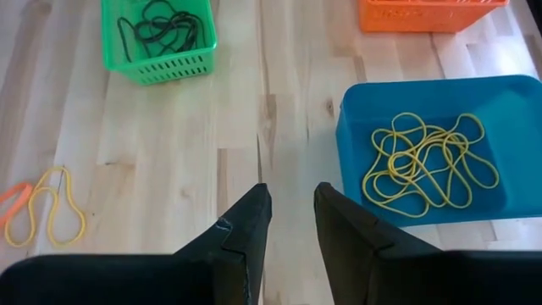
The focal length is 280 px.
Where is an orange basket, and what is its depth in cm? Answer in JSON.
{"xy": [386, 15], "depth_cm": 31.2}
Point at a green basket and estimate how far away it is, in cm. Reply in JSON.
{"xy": [147, 71], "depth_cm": 28.7}
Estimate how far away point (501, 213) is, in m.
0.268
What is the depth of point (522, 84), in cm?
25.4
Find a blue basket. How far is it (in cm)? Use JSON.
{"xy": [501, 98], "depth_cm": 27.4}
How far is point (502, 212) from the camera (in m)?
0.270
